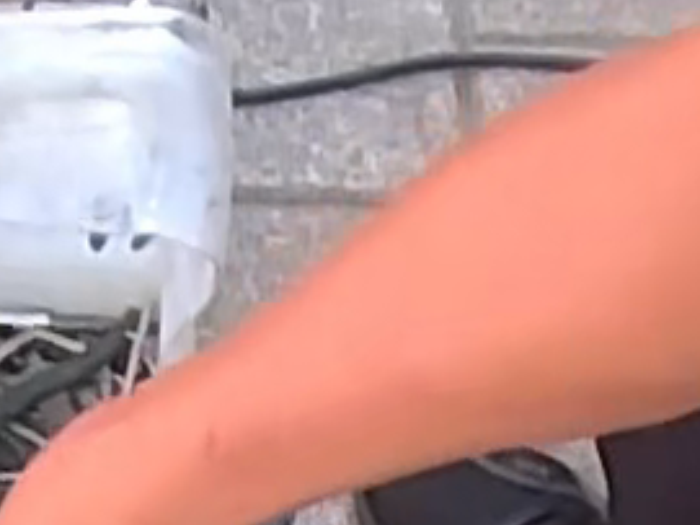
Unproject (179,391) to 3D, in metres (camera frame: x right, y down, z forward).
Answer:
(-0.043, 0.033, 0.418)

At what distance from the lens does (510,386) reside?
0.400 m

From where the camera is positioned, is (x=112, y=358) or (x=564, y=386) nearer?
(x=564, y=386)

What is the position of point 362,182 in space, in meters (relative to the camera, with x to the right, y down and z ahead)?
(0.007, -0.047, 0.980)

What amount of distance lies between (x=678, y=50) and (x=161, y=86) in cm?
24.3

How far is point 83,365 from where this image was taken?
33.16 inches

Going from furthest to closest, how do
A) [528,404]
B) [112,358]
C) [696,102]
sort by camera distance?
[112,358] > [528,404] > [696,102]

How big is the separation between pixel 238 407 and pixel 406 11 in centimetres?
66.9

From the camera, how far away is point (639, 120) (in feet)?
1.223

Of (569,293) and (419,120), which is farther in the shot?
(419,120)

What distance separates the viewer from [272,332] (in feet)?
1.353

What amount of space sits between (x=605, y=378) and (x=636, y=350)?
0.012 meters

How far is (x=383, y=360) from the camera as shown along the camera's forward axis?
398 millimetres

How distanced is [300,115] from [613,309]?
2.039 ft

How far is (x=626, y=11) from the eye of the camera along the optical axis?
1072 millimetres

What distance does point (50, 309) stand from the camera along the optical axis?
88.8 centimetres

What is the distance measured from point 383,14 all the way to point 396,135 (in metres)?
0.095

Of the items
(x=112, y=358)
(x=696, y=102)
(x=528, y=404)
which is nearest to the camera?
(x=696, y=102)

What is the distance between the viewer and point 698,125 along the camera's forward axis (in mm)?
364

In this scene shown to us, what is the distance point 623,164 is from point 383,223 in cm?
6.0

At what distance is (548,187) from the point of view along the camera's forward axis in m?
0.379

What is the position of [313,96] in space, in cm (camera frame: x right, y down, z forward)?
(-2.2, -10.0, 100.1)

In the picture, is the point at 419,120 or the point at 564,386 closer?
the point at 564,386
